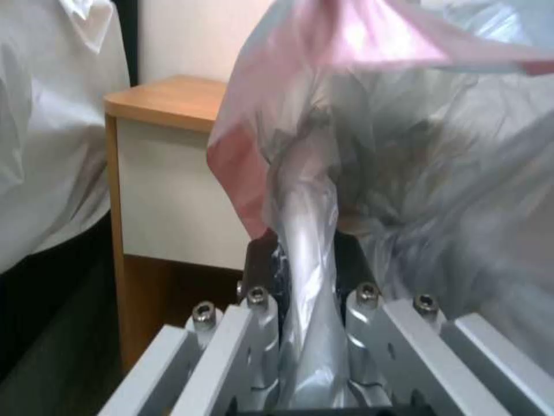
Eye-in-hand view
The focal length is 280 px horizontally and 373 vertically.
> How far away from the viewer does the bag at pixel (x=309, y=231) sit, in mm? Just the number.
107
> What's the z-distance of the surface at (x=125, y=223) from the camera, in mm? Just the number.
388
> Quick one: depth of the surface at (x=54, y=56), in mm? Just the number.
338
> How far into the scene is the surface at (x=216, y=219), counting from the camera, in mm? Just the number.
399
